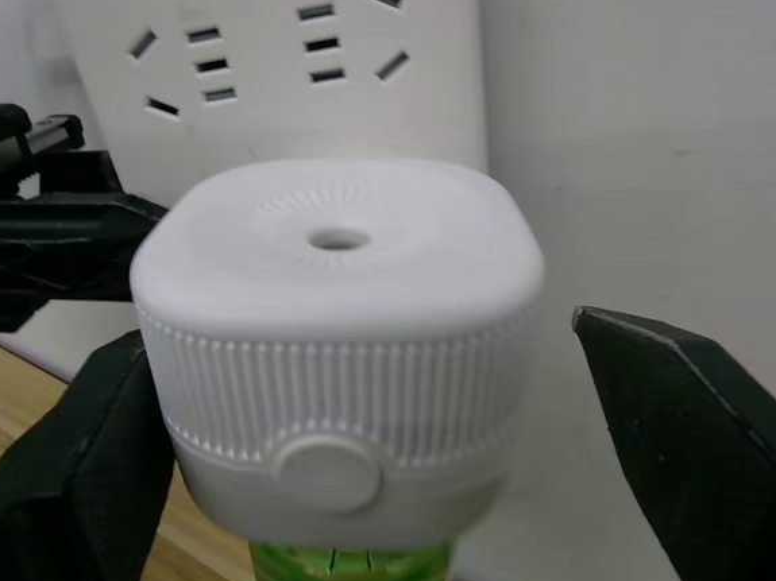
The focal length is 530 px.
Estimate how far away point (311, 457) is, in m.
0.06
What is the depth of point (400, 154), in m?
0.11
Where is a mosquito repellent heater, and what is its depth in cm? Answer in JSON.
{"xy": [339, 317], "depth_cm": 6.0}
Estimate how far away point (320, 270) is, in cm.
6.5
